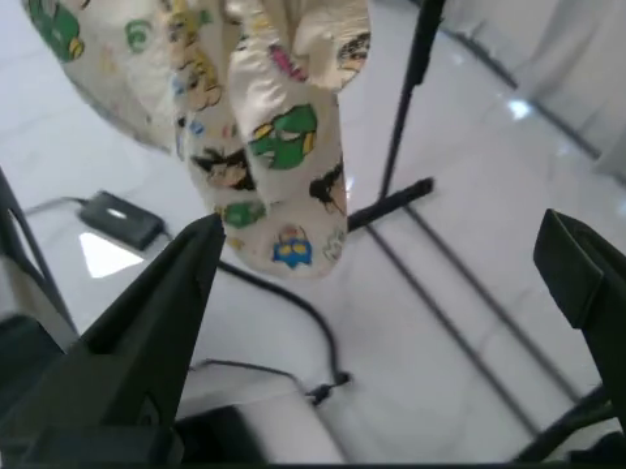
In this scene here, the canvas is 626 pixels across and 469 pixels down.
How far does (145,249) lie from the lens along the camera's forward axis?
3.782 feet

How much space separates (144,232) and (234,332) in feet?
1.205

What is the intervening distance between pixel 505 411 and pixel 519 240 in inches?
19.70

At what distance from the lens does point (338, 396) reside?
0.961m

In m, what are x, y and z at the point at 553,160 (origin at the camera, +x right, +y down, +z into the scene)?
(0.823, -0.252, 1.376)

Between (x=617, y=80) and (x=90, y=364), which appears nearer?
(x=90, y=364)

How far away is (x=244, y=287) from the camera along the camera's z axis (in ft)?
3.635

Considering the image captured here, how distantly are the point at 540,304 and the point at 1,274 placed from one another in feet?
3.767

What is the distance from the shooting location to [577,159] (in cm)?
138.1

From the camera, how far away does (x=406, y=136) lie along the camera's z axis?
1427 mm

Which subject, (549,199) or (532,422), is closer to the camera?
(532,422)

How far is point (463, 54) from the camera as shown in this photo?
1.689m

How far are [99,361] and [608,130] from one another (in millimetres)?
1651

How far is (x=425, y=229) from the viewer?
1.214 meters

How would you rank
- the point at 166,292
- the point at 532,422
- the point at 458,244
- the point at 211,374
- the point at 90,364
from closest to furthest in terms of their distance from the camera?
the point at 90,364
the point at 166,292
the point at 211,374
the point at 532,422
the point at 458,244

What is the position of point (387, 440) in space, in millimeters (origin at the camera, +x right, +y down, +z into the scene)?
(164, 451, 908)

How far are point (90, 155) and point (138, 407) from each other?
4.679 ft

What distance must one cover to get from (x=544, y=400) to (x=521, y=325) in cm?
19.0

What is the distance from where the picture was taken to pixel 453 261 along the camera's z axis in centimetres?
115.7

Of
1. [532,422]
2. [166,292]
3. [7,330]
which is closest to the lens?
[166,292]

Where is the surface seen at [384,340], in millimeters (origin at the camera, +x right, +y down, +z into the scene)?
(176, 262, 1032)

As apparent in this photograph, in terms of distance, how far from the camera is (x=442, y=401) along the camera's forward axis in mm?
952

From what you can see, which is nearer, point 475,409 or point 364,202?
point 475,409
